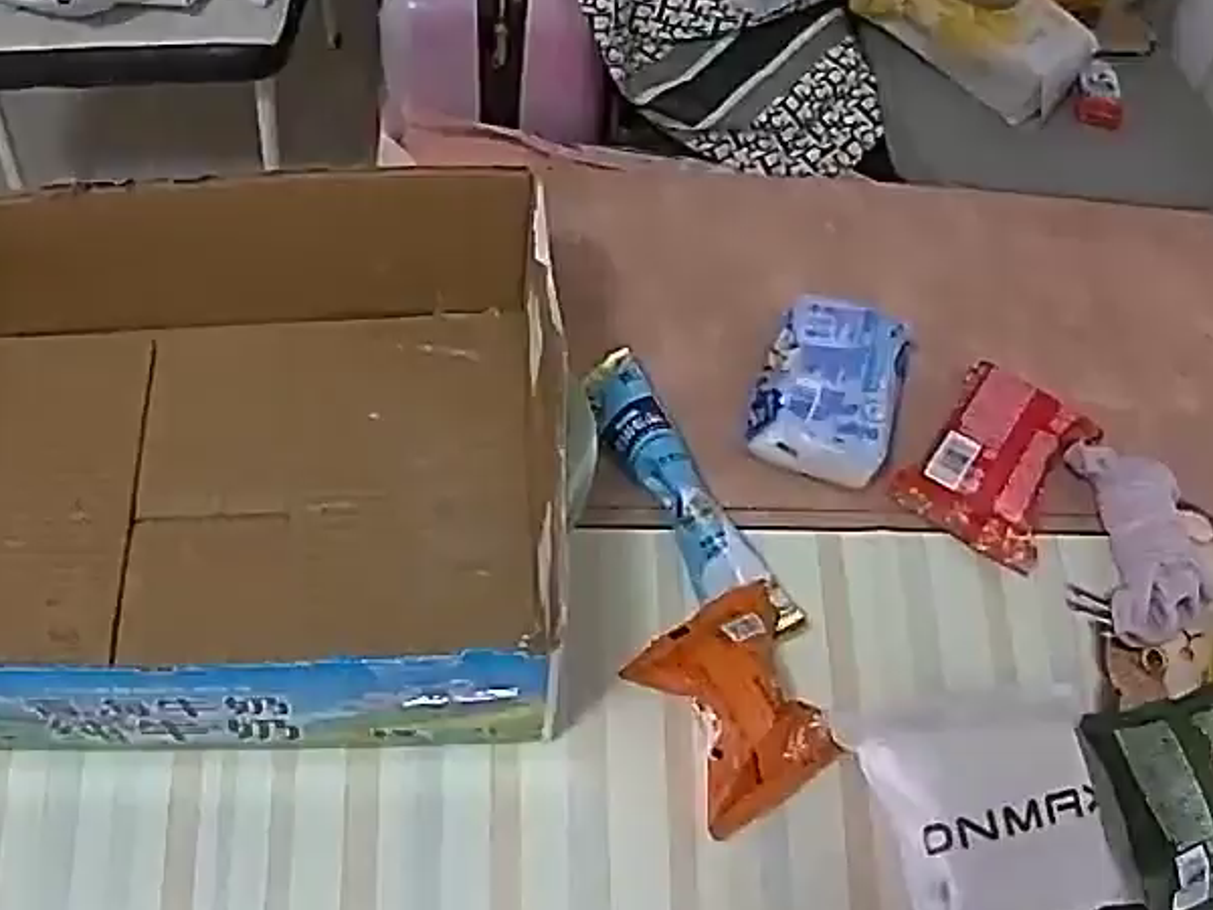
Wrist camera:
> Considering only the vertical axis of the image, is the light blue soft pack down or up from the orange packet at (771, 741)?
up
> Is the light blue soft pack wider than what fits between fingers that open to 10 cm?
no
